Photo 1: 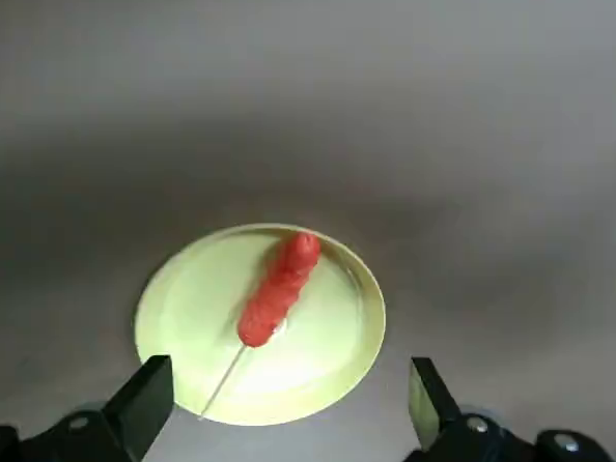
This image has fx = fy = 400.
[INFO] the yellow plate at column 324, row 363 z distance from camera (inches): 13
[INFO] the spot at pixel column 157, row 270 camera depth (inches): 12
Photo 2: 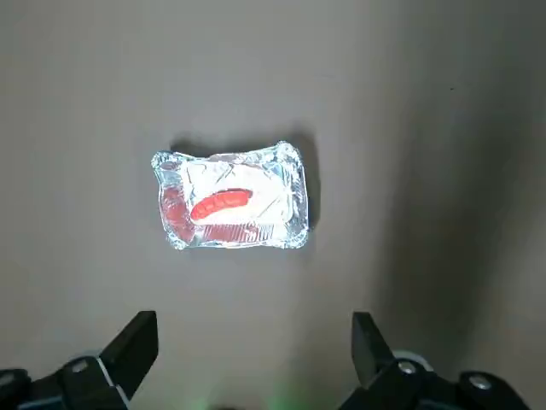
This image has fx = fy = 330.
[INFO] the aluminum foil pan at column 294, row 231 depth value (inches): 20
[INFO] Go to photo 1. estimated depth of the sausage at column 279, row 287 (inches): 11
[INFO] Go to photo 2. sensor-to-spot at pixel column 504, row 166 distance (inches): 18
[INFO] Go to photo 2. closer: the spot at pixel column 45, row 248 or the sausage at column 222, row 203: sausage at column 222, row 203
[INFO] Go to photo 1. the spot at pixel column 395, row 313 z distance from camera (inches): 13
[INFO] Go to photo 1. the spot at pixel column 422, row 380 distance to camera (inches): 5
